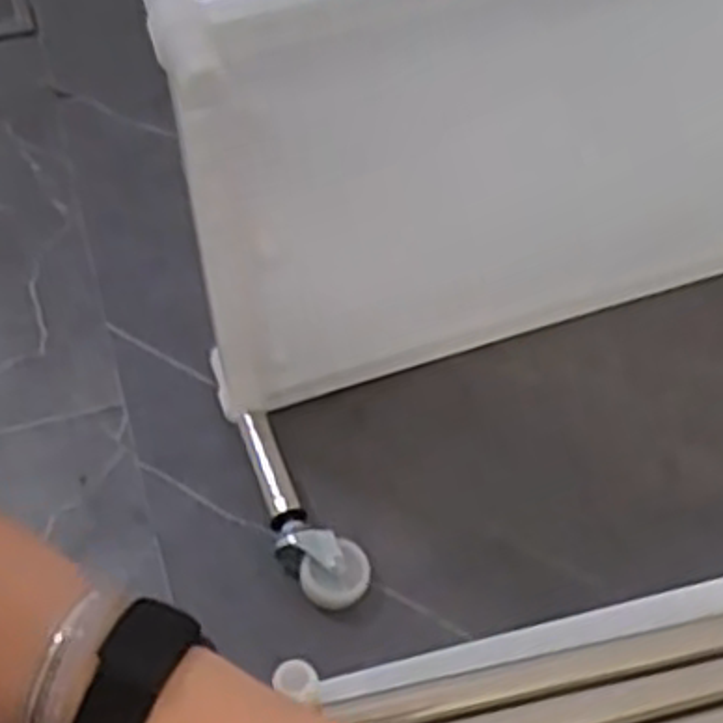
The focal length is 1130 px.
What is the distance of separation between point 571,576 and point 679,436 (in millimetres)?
119

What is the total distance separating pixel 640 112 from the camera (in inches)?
24.04

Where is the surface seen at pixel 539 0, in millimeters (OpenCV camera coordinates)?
(82, -165, 529)

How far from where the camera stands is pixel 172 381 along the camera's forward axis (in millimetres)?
724

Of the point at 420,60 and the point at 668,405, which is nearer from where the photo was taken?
the point at 420,60

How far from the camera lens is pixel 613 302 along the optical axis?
0.754 metres

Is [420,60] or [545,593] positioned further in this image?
[545,593]

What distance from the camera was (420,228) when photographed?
62.2 centimetres

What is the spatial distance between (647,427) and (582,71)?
0.807 feet

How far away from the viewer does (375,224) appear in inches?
23.86

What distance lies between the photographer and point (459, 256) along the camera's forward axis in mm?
652

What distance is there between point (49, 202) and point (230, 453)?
3.576ft

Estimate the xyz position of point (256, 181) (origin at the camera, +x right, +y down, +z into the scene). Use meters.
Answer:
(-0.050, -0.085, 0.543)

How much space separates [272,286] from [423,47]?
15.4 cm

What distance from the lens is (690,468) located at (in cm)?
69.9

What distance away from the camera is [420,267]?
647 mm

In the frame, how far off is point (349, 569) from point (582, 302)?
0.798 ft

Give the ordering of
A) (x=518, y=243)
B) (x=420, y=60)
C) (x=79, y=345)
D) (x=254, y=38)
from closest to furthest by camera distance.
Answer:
1. (x=254, y=38)
2. (x=420, y=60)
3. (x=518, y=243)
4. (x=79, y=345)

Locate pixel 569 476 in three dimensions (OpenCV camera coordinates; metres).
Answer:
(0.131, 0.072, 0.700)

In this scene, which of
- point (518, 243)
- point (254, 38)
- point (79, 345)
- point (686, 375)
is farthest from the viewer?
point (79, 345)

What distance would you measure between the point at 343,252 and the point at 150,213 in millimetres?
220

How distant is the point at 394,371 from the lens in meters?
0.722
